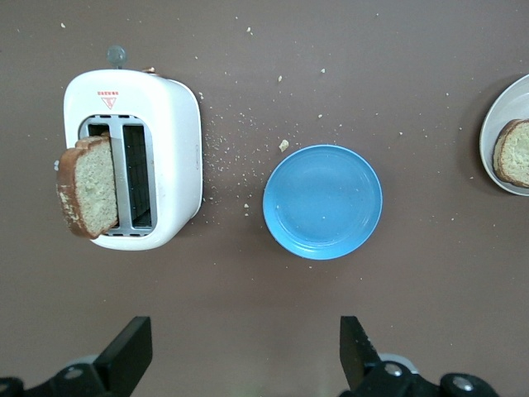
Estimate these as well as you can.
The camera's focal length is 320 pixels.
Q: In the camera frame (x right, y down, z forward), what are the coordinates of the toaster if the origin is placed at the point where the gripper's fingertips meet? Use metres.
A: -0.124, -0.164, 0.202
